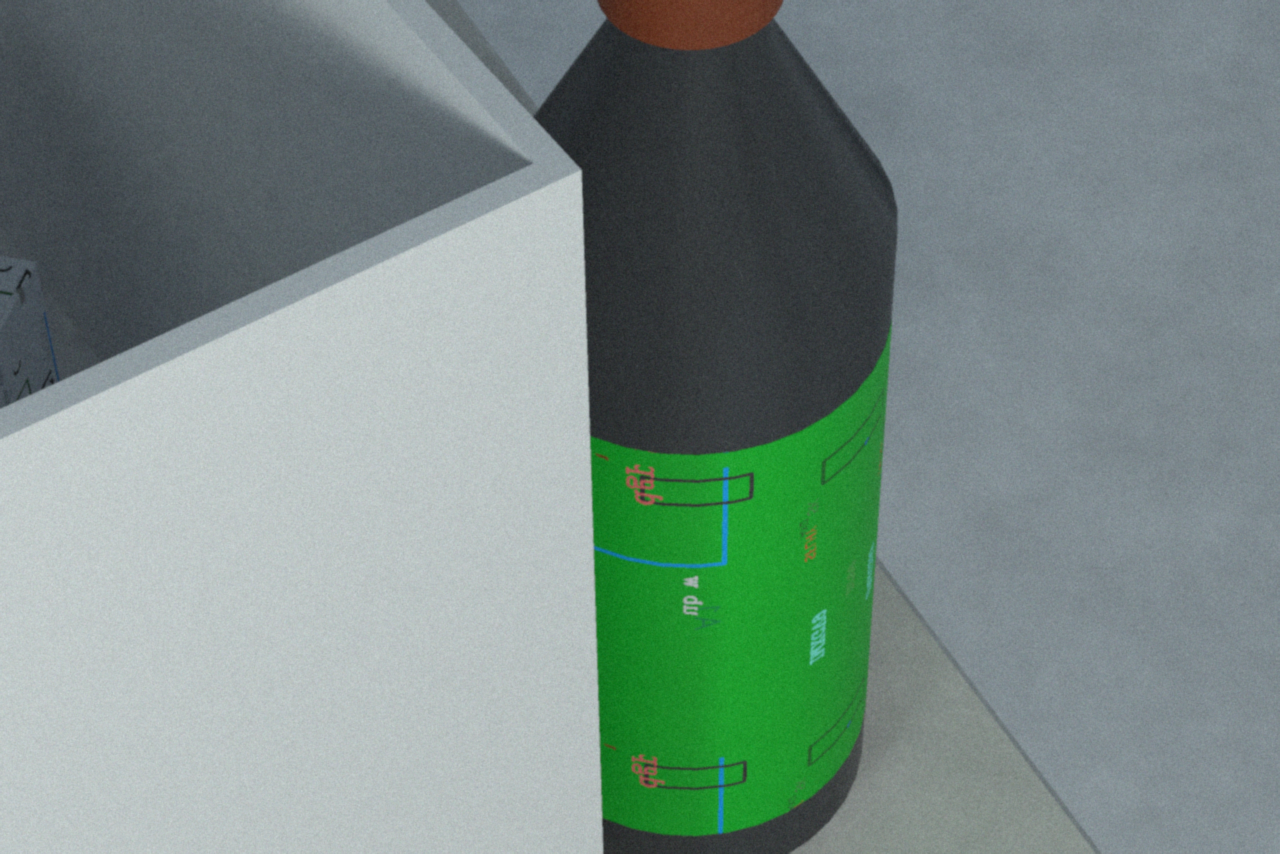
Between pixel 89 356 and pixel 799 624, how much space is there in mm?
210

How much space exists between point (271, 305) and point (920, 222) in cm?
144.1

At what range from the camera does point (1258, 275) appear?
6.052 feet

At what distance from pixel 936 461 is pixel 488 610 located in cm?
124.6

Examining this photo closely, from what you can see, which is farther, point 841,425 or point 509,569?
point 841,425

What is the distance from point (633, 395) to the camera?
54.8 centimetres

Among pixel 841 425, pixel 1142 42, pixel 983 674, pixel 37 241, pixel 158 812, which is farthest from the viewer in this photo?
pixel 1142 42

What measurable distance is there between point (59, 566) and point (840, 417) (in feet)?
0.515

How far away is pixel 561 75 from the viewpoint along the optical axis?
1956mm

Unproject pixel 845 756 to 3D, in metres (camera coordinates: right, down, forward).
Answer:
(0.040, 0.064, 0.651)

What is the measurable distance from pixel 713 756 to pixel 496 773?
74mm

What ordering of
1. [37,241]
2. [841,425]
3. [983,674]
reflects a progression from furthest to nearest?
[983,674], [37,241], [841,425]

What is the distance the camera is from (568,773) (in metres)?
0.570

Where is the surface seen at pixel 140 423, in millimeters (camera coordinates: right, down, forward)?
(-67, 0, 450)

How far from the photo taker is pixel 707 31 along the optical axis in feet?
1.684

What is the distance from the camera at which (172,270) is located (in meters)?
0.656

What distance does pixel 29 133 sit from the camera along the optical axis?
2.318ft

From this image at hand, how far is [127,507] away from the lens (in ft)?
1.507

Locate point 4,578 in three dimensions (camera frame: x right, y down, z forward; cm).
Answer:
(-8.6, 2.0, 45.4)

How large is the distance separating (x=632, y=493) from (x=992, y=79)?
1.415 metres

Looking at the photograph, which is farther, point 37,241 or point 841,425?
point 37,241

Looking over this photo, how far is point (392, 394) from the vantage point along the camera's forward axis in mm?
476

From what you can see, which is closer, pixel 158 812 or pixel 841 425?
pixel 158 812
